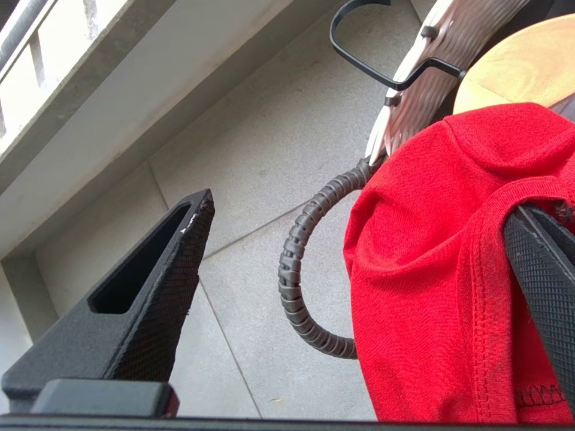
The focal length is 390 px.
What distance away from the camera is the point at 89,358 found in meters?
0.07

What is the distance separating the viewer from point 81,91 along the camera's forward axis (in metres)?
0.52

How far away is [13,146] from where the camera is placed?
0.58m

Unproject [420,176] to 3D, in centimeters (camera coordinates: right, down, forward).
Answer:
(6.4, -1.9, 18.1)

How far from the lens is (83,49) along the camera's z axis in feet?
1.53

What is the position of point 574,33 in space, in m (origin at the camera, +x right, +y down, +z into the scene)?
(0.135, -0.086, 0.171)

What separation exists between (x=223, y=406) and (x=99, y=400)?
88.8 cm

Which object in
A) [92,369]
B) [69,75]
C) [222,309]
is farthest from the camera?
[222,309]

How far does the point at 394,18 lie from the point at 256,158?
12.33 inches

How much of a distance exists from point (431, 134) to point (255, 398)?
0.76 metres

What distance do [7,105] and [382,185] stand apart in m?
0.58

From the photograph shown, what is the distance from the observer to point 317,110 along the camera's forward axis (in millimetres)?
621

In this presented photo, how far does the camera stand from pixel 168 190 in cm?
82.3

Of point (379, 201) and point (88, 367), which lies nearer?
point (88, 367)

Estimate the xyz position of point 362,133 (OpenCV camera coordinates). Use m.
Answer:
(0.114, -0.125, 0.586)

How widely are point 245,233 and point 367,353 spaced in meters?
0.56

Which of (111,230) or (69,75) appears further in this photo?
(111,230)

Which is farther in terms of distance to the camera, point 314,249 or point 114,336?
point 314,249

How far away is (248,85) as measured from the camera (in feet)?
2.23

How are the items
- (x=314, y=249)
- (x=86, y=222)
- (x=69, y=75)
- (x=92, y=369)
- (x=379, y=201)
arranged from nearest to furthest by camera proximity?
(x=92, y=369) < (x=379, y=201) < (x=69, y=75) < (x=314, y=249) < (x=86, y=222)

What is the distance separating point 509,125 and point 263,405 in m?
0.77

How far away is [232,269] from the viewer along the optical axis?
768mm

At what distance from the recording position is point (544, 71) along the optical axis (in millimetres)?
181
